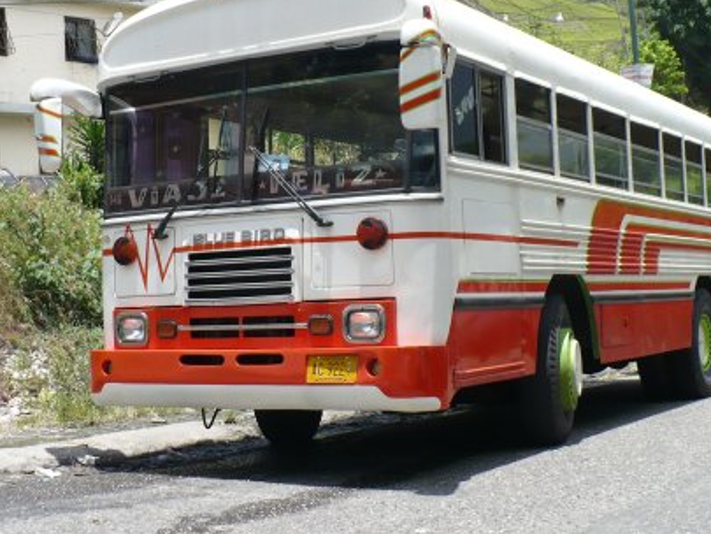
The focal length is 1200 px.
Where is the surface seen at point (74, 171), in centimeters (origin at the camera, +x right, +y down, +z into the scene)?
(-378, -129, 1608)

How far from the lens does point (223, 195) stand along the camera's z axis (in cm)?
775

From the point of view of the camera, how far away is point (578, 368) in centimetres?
911

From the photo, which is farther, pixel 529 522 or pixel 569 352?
pixel 569 352

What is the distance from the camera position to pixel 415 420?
1121 cm

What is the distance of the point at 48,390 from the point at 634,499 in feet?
19.3

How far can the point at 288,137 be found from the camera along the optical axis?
7.72 meters

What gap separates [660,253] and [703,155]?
227cm

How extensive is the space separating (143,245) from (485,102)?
2.50 metres

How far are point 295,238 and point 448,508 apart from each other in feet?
6.30

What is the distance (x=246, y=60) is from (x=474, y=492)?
10.2 ft

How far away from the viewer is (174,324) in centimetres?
787

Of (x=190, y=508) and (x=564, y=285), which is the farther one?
(x=564, y=285)

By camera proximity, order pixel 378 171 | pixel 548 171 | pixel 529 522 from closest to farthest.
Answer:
pixel 529 522, pixel 378 171, pixel 548 171

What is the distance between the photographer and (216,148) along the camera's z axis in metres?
7.85

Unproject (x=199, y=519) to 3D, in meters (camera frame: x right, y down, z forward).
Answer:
(-0.82, 1.32, 6.35)

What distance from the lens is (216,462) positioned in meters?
8.70

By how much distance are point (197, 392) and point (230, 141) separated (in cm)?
163

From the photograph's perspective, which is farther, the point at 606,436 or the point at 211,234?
the point at 606,436

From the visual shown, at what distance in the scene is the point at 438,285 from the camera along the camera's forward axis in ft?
23.6

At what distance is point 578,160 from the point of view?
955 cm

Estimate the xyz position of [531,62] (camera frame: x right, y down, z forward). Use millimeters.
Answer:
(1297, -1510, 8777)

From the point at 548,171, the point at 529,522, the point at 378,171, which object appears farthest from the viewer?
the point at 548,171
